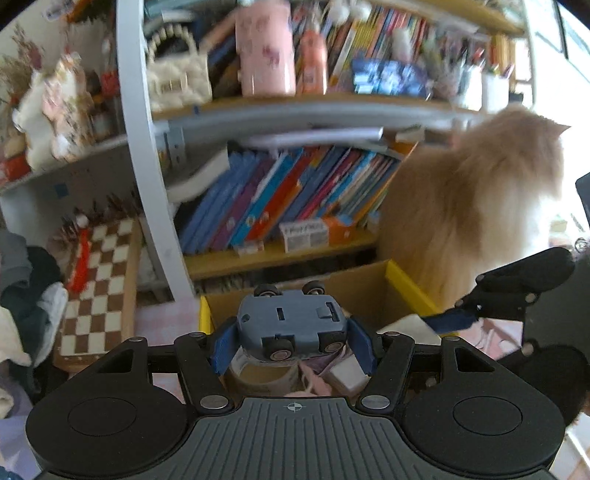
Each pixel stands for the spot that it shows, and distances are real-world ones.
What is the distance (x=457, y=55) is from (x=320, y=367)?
0.618m

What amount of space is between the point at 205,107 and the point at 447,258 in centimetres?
40.3

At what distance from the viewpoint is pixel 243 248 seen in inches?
20.97

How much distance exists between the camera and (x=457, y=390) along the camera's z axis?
5.8 centimetres

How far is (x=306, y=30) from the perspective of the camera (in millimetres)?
345

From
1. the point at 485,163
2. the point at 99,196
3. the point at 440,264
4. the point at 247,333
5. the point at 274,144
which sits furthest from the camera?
the point at 99,196

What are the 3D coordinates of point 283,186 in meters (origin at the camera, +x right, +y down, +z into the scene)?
(-0.024, -0.132, 0.521)

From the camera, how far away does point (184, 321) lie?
0.428m

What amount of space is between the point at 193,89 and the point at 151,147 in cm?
10.9

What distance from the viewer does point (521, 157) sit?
220 mm

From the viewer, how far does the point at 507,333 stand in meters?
0.336

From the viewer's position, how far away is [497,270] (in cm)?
16.4

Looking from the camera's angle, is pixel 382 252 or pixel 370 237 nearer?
pixel 382 252

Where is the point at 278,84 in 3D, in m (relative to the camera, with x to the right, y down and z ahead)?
(-0.027, -0.254, 0.355)

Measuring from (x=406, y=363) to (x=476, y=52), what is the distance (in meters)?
0.642

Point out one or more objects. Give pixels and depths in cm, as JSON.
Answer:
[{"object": "chessboard", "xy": [100, 281], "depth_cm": 36.6}, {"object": "grey-blue toy car", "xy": [293, 325], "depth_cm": 12.8}, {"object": "open yellow cardboard box", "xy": [409, 284], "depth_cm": 29.4}]

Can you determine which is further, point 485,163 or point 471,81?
point 471,81

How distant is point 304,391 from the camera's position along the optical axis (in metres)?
0.299
